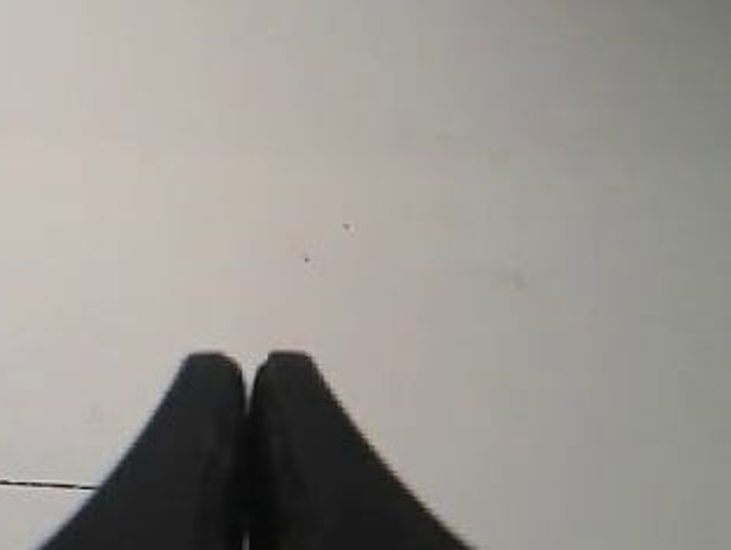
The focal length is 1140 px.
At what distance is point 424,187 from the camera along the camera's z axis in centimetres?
49.3

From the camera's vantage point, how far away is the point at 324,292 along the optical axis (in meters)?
0.430

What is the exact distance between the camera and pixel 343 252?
450 mm

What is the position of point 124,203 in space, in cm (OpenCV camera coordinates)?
(-9.8, -2.8, 45.9)

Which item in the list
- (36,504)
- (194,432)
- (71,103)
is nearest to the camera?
(194,432)

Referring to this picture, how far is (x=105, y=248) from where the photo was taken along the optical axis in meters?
0.436

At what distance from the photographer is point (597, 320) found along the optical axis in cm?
43.4

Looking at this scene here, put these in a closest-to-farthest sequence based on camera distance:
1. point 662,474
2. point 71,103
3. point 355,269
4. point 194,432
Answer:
point 194,432 < point 662,474 < point 355,269 < point 71,103

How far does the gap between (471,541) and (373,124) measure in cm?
23.3

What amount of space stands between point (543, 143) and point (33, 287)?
24.3 centimetres

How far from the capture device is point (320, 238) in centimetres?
45.5

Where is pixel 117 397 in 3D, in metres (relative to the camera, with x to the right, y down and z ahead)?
(-0.081, 0.040, 0.375)

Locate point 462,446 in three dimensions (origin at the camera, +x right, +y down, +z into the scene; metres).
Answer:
(0.030, 0.054, 0.377)

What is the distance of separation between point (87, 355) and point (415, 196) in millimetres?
163

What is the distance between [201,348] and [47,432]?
63mm

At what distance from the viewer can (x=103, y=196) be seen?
1.513 feet

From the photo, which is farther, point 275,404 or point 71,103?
point 71,103

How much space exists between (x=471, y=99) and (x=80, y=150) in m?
0.191

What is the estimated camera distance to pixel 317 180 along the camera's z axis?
48.8 centimetres

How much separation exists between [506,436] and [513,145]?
18.2cm

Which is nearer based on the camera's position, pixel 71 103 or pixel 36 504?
pixel 36 504

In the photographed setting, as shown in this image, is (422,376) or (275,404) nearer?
(275,404)

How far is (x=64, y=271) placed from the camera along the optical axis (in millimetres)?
422
